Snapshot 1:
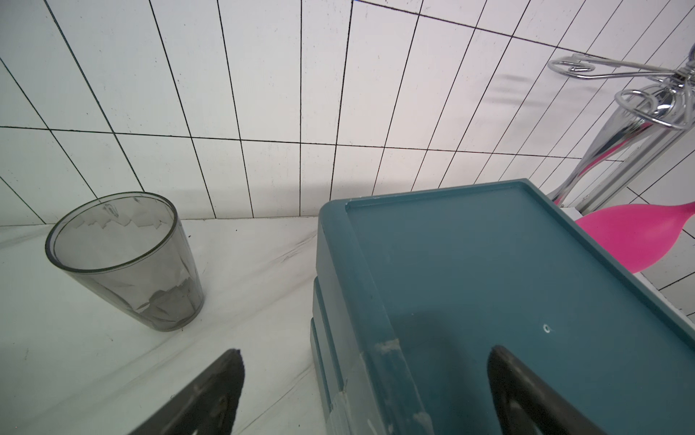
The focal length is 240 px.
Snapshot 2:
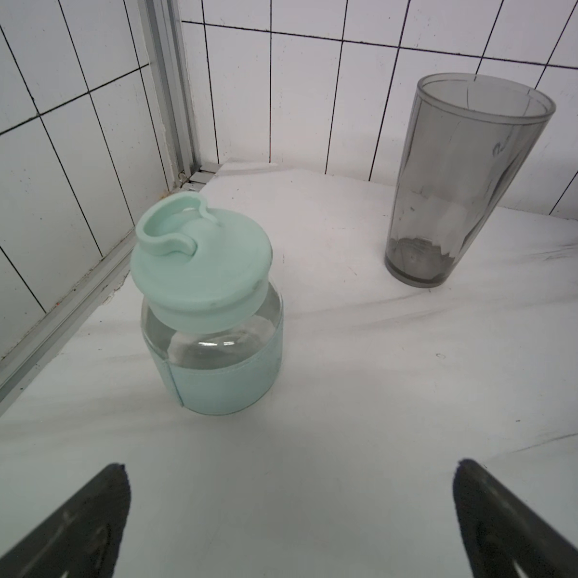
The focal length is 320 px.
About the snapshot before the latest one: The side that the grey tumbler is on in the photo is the left.
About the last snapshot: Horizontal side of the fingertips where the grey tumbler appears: right
